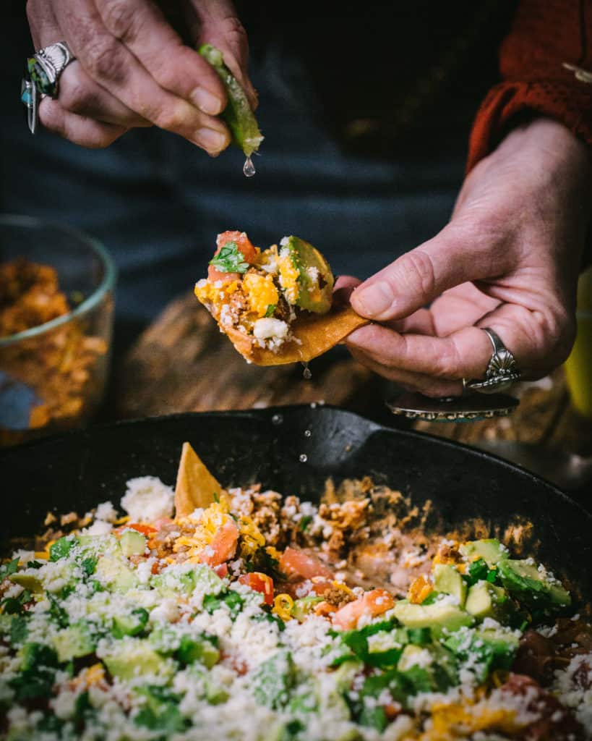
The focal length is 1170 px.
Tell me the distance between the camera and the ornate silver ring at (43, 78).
44.7 cm

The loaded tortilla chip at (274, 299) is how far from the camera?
45.4 cm

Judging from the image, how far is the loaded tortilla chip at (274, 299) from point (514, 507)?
13.8 cm

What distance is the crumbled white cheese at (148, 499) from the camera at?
53.1 cm

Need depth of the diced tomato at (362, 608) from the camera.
46.4 cm

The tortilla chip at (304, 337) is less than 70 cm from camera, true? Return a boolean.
true

